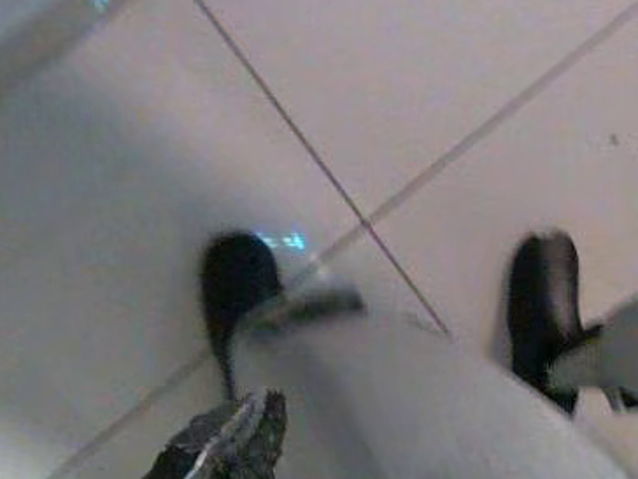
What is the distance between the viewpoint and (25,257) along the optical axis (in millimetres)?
596

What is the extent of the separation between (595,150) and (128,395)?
490 millimetres

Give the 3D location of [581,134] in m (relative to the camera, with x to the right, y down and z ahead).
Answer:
(0.254, -0.102, 0.687)

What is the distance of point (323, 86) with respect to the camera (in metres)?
0.641

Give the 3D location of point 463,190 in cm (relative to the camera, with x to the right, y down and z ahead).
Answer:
(13.5, -4.5, 66.4)

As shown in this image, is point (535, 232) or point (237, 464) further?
point (535, 232)

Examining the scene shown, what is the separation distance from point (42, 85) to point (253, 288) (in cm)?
23.1

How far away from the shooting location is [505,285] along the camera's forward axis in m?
0.669

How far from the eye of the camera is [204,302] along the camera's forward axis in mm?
610

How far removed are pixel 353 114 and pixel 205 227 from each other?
16.3cm

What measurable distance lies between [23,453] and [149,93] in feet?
1.030

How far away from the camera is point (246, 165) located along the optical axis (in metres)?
0.629

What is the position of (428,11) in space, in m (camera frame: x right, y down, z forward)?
(0.100, -0.205, 0.660)

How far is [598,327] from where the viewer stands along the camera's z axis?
0.522 meters

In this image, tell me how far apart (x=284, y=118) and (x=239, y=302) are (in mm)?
167

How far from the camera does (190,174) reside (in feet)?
2.036

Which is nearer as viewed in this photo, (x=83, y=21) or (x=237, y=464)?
(x=237, y=464)

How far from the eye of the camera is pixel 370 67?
0.650m

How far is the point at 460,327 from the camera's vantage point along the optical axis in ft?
2.157

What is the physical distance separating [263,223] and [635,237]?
0.366 m
